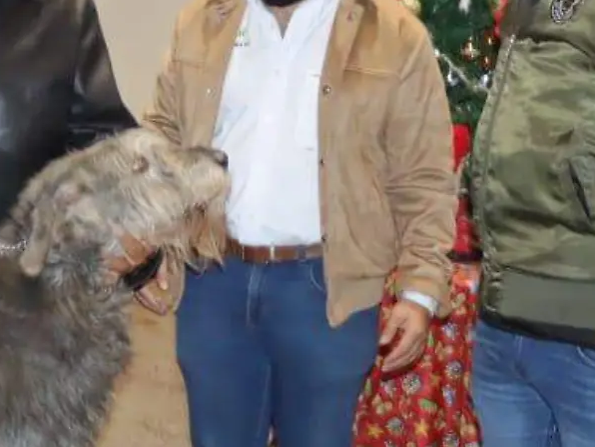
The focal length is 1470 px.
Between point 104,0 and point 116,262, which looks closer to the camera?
point 116,262

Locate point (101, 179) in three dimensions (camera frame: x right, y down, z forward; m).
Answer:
(-0.35, -0.08, 2.63)

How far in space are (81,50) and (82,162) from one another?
50cm

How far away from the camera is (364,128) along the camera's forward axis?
9.88 ft

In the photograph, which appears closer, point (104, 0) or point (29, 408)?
point (29, 408)

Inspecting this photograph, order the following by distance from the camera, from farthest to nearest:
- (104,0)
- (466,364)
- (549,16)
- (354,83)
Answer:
(104,0)
(466,364)
(354,83)
(549,16)

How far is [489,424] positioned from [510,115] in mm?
617

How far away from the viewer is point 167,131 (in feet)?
10.5

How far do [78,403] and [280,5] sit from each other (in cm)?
92

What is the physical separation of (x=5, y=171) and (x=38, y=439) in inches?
23.8

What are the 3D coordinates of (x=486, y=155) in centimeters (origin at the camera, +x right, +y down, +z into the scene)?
(32, -12, 262)

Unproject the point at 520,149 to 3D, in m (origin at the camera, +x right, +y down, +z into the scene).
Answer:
(0.37, -0.12, 2.56)

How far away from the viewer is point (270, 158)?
3.03m

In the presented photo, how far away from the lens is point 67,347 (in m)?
2.66

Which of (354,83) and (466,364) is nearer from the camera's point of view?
(354,83)

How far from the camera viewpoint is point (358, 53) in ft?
9.91

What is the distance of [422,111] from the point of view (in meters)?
3.06

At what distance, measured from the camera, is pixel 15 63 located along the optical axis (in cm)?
298

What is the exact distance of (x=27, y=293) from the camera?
2.65 m

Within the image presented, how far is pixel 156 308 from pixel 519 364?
0.72 meters

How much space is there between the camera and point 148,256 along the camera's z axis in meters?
2.71

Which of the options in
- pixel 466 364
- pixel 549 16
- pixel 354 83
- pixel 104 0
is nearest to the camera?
pixel 549 16

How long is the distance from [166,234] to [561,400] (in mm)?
747
